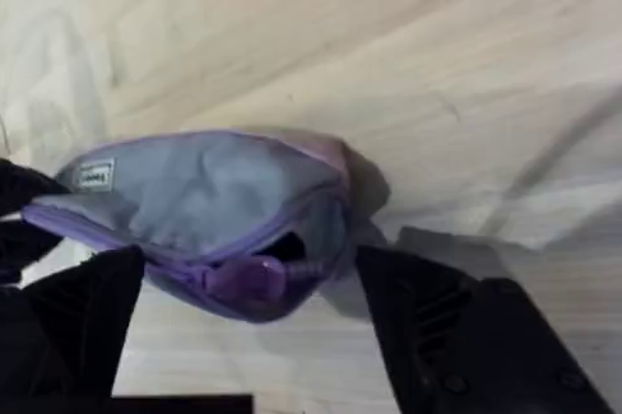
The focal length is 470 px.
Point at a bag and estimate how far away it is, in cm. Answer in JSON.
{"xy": [224, 199], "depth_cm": 21.8}
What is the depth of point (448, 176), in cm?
21.1
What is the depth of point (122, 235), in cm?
23.7
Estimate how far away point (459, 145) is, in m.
0.206
